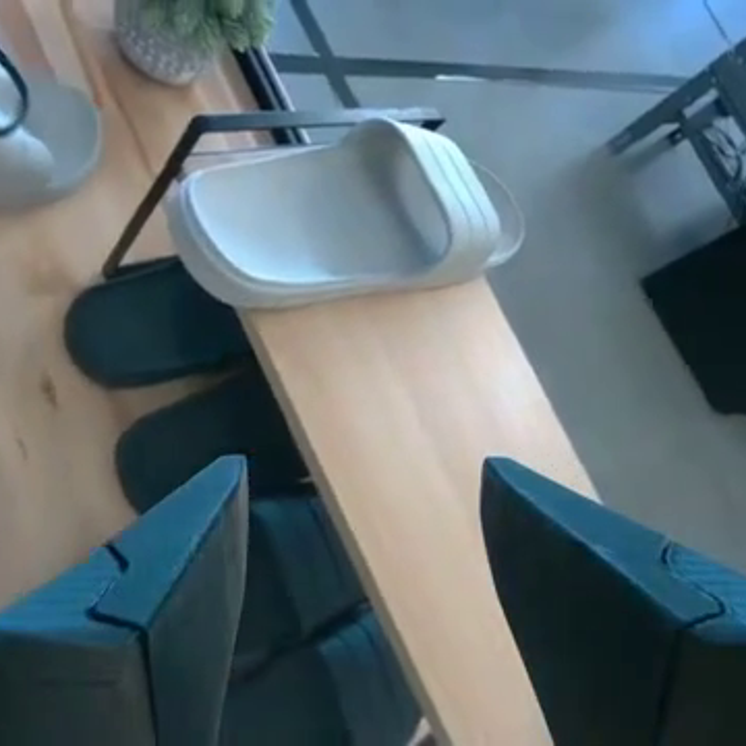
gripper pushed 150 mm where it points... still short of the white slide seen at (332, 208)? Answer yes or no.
Yes.
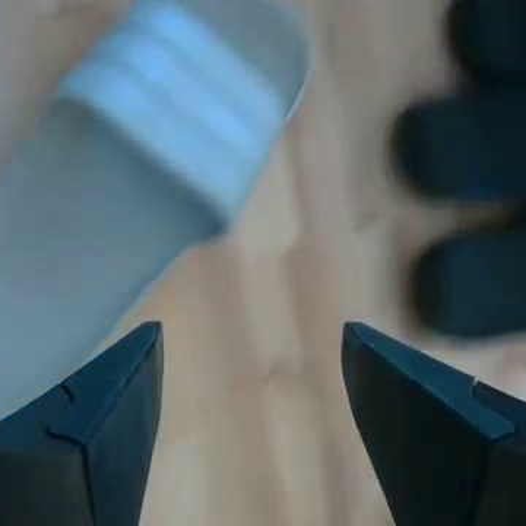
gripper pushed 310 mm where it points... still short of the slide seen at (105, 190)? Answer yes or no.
No.
